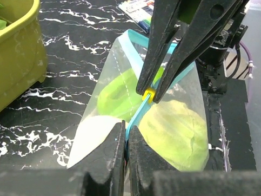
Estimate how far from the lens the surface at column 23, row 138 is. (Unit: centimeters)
Measured from the camera, the surface at column 23, row 138 is 42.5 cm away.
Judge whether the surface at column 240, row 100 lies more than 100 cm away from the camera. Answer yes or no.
no
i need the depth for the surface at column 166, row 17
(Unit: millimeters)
In camera coordinates, the surface at column 166, row 17 has a depth of 156 mm.
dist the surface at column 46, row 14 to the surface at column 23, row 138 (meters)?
Taking depth into account, the surface at column 46, row 14 and the surface at column 23, row 138 are 0.381 m apart.
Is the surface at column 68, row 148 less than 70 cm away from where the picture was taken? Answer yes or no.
yes
